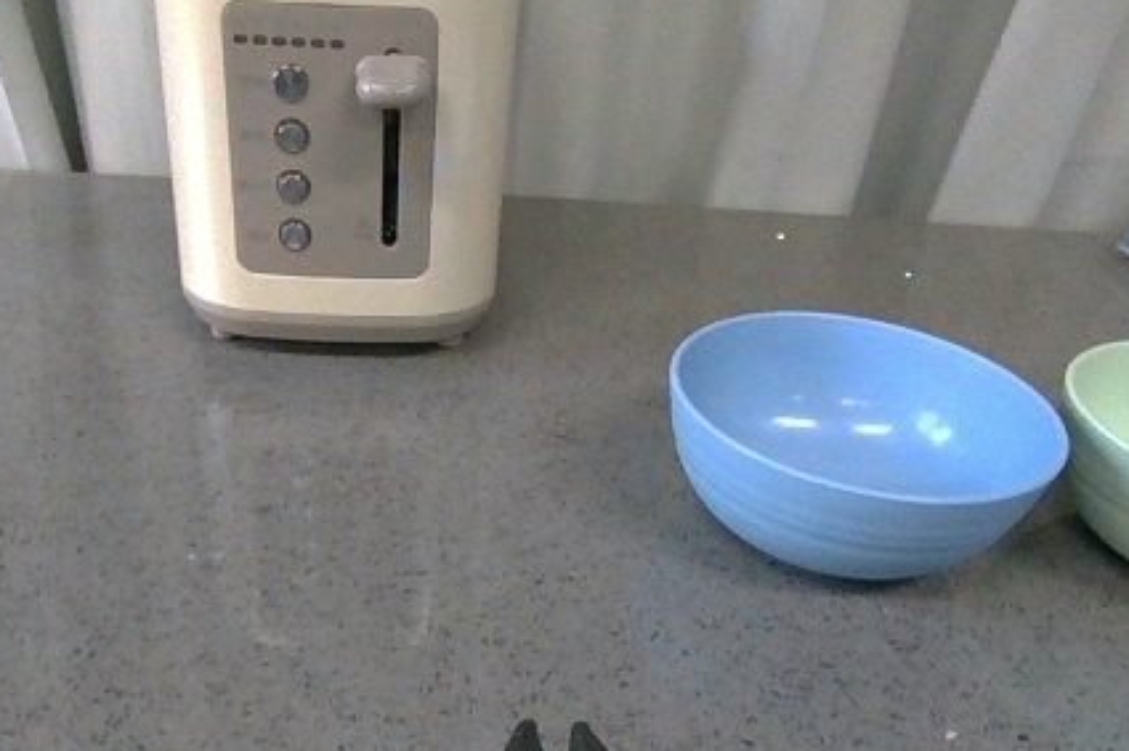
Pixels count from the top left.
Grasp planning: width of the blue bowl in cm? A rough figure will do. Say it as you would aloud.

Twelve centimetres

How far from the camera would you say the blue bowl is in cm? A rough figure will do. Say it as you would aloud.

Forty-two centimetres

